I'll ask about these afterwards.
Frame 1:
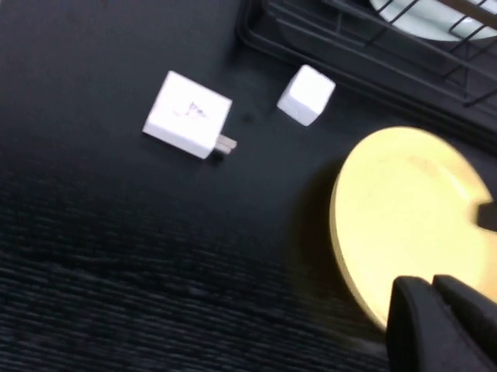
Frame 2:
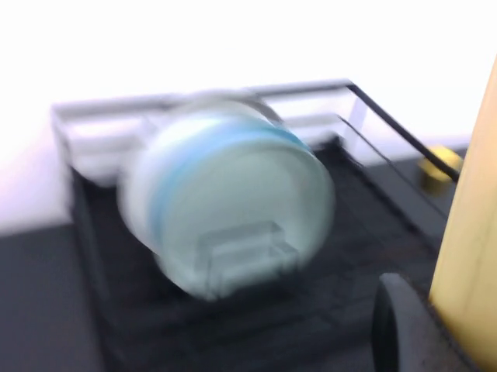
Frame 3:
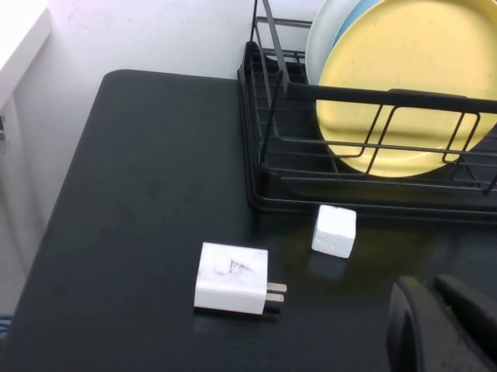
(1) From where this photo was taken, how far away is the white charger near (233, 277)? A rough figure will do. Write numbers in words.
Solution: Thirty-six centimetres
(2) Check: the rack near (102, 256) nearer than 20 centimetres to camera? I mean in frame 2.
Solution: No
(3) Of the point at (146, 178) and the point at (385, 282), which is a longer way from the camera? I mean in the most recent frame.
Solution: The point at (146, 178)
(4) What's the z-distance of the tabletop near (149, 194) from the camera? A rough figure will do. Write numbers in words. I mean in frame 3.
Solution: Forty-six centimetres
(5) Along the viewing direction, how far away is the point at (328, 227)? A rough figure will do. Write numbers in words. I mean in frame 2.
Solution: Sixty-five centimetres
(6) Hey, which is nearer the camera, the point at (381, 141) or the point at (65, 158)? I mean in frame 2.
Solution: The point at (65, 158)
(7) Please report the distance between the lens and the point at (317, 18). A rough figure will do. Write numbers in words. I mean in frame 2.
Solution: Fifty-eight centimetres
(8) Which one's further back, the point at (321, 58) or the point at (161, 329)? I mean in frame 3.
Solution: The point at (321, 58)
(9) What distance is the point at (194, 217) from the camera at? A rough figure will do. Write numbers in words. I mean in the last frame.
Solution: Forty-four centimetres
